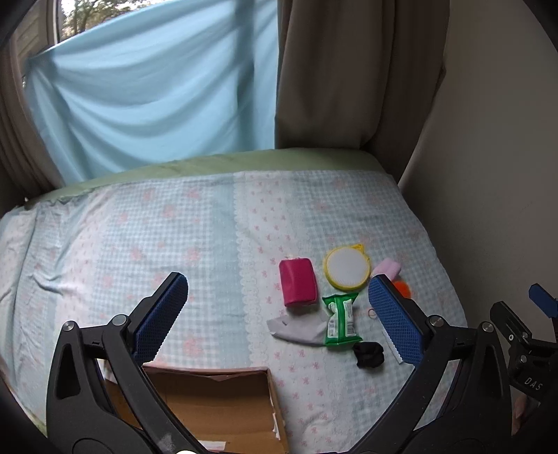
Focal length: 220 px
Q1. I'd like to know which is nearer the camera: the spot at (290, 93) or the spot at (261, 291).
A1. the spot at (261, 291)

Q2. I'd like to know which is nearer the camera: the spot at (394, 259) or the spot at (289, 92).
A2. the spot at (394, 259)

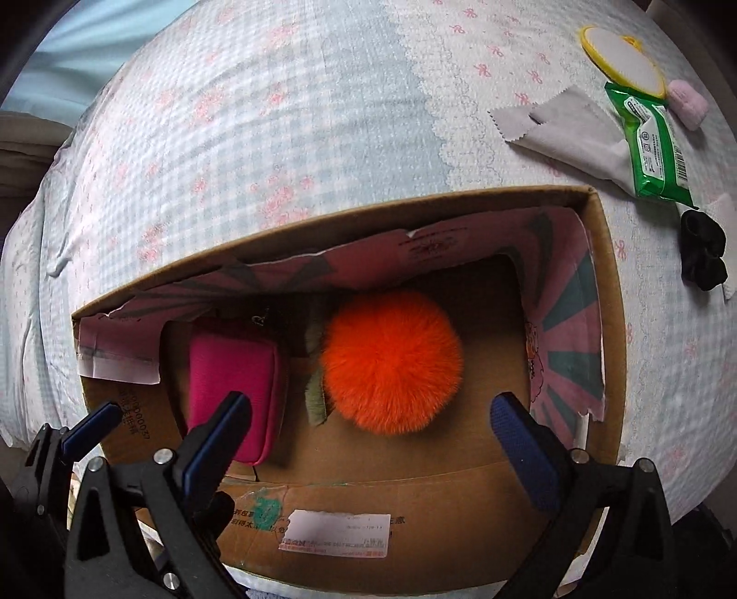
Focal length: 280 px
Q3. I'd like to know which is nearer the camera: the spot at (237, 112) or the spot at (595, 309).
A3. the spot at (595, 309)

Q4. I'd like to know which is nearer the camera: the spot at (598, 397) or the spot at (268, 286).
A4. the spot at (598, 397)

